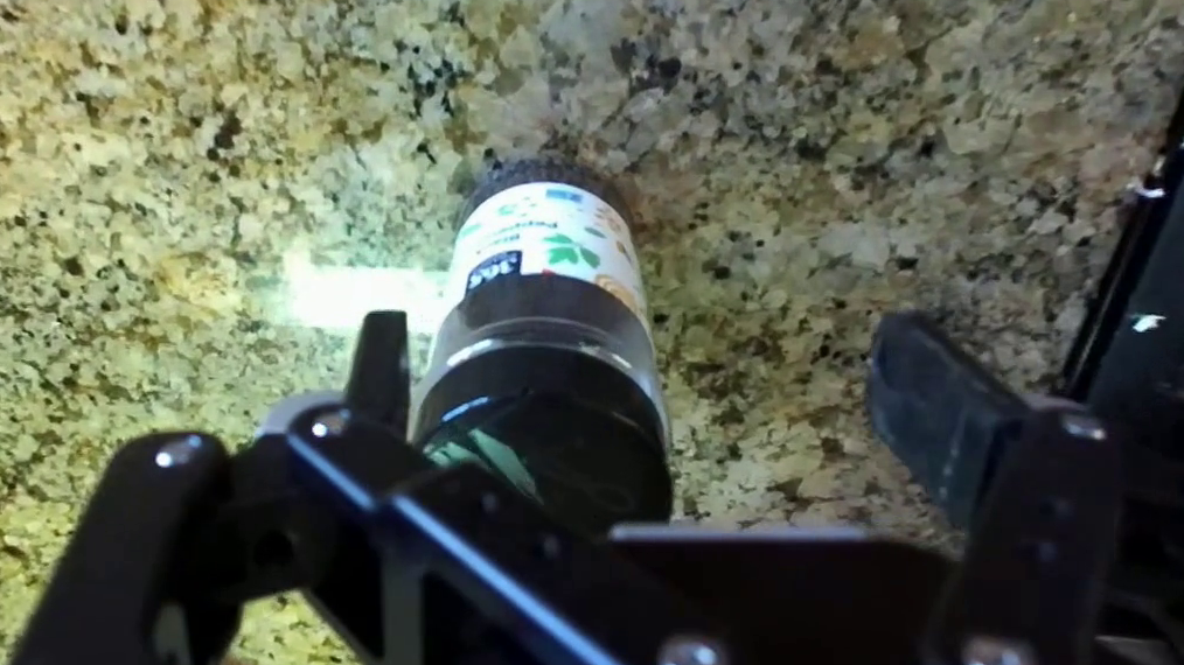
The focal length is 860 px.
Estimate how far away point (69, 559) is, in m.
0.09
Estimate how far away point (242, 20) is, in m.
0.31
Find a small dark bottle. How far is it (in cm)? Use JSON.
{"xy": [538, 404], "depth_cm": 19.2}
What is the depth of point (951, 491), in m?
0.13
